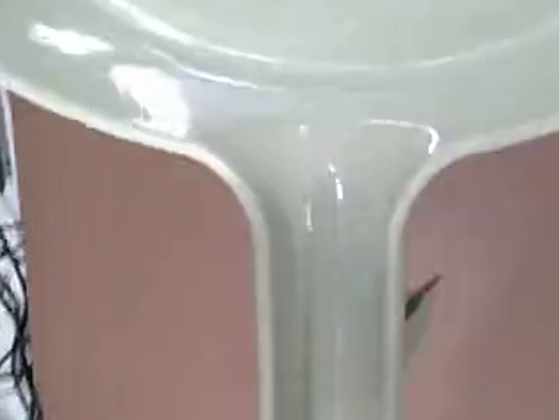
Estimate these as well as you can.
From where the camera stands, is the spot at pixel 174,38 or the spot at pixel 404,188 closer?
Options: the spot at pixel 174,38 | the spot at pixel 404,188
Answer: the spot at pixel 404,188
From where the camera stands, is the spot at pixel 450,27 or the spot at pixel 304,276 closer?
Options: the spot at pixel 304,276 | the spot at pixel 450,27
Answer: the spot at pixel 304,276
depth of the spot at pixel 52,45
Options: 77 mm | 37 mm | 330 mm | 159 mm
Answer: 159 mm
I'd like the distance from the camera to the spot at pixel 463,11.
Options: 734 mm | 345 mm | 163 mm
Answer: 163 mm
How far away from the viewer does the spot at pixel 306,163 sit?
Options: 78 mm | 147 mm
Answer: 147 mm
how far between the spot at pixel 174,38 and the spot at pixel 404,188
Options: 106 mm | 240 mm | 159 mm | 70 mm
Answer: 70 mm
Estimate the distance that separates the spot at pixel 304,276 and the spot at pixel 463,11.
Options: 73 mm | 123 mm
Answer: 73 mm
The spot at pixel 306,163 to the spot at pixel 450,27, how far?
Options: 50 mm | 13 mm | 25 mm
Answer: 50 mm
